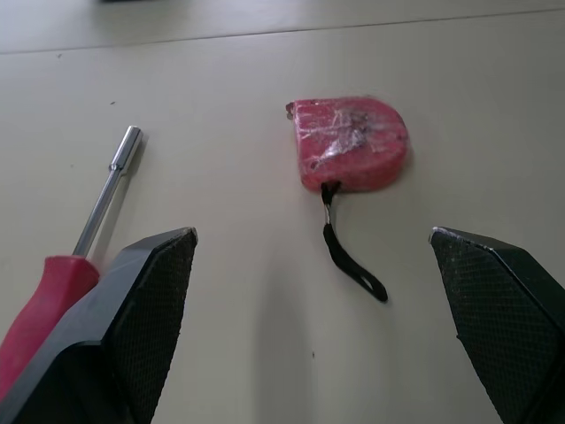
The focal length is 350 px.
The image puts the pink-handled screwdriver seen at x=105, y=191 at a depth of 17.4 centimeters.
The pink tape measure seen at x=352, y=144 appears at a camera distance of 16.8 centimeters.
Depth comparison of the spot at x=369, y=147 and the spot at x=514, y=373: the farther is the spot at x=369, y=147.
